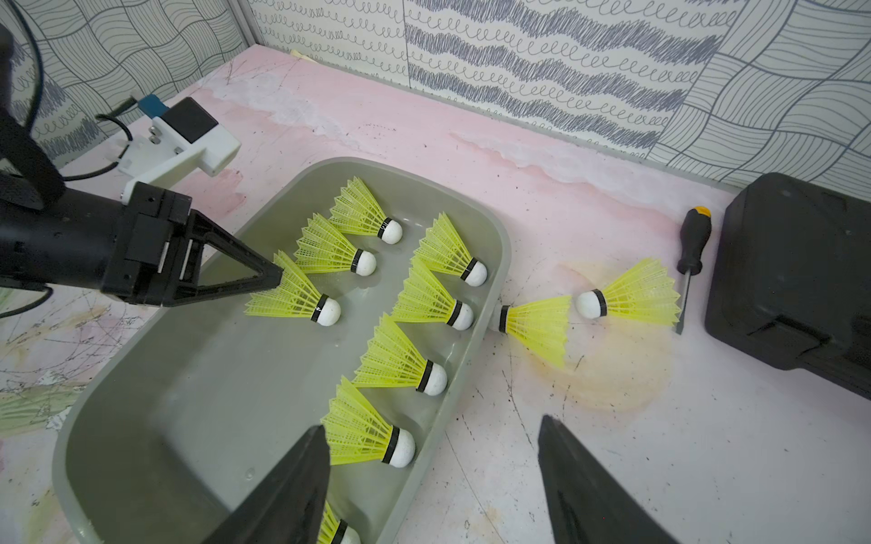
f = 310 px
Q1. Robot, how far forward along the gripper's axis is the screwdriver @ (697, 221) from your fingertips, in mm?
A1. 270 mm or so.

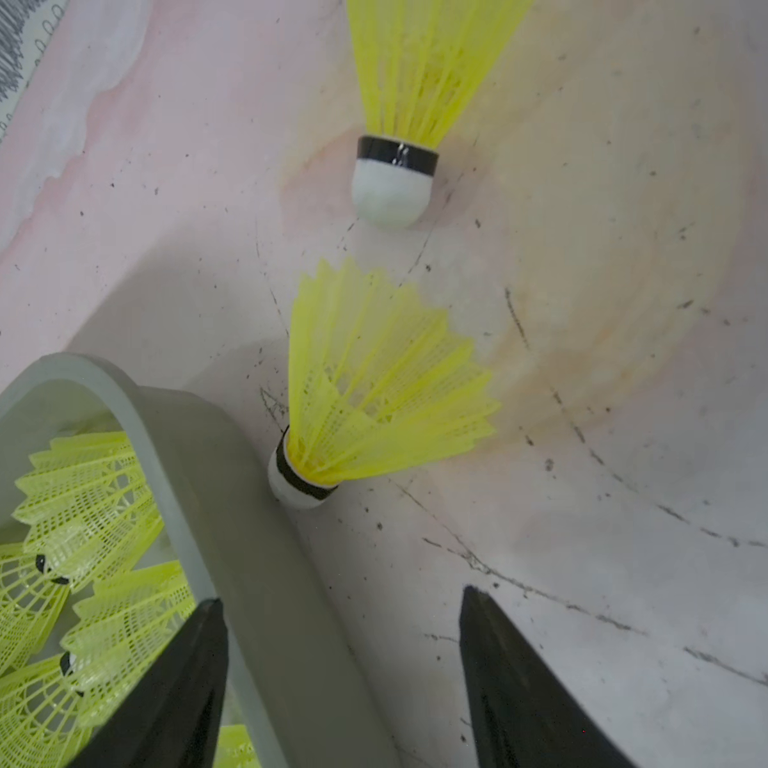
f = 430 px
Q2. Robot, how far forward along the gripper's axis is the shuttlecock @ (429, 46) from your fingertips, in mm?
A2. 71 mm or so.

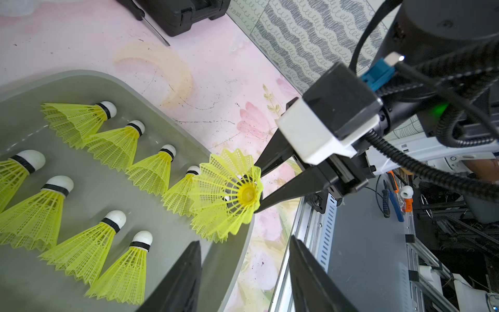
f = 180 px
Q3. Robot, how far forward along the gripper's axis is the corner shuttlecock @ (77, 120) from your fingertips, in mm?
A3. 159 mm or so.

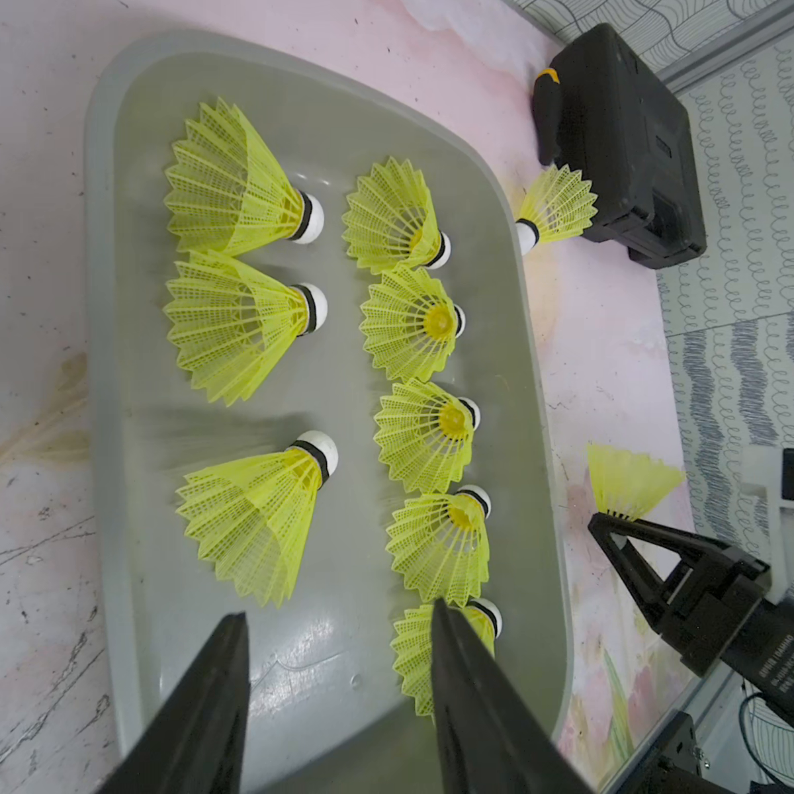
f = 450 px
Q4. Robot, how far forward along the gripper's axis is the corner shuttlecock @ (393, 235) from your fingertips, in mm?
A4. 225 mm or so.

